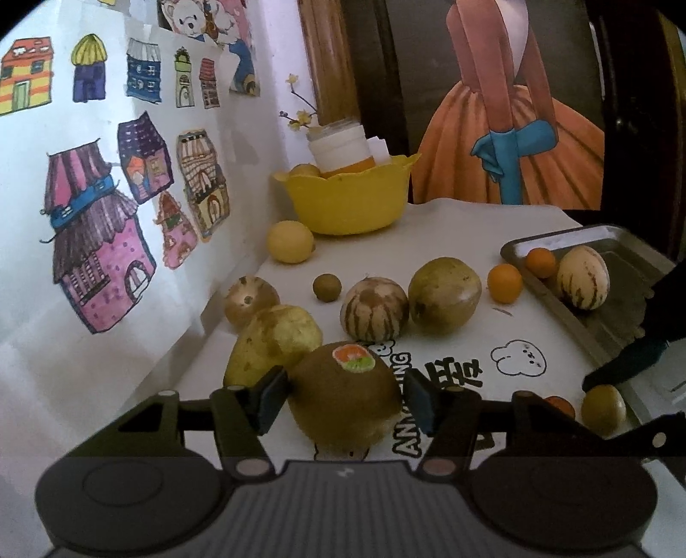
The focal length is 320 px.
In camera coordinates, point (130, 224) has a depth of 173mm.
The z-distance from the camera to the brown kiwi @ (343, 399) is 128mm.
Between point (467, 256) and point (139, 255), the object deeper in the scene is point (467, 256).
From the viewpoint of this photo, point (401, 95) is 647mm away.
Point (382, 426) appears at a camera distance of 133mm.
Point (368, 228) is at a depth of 430mm.
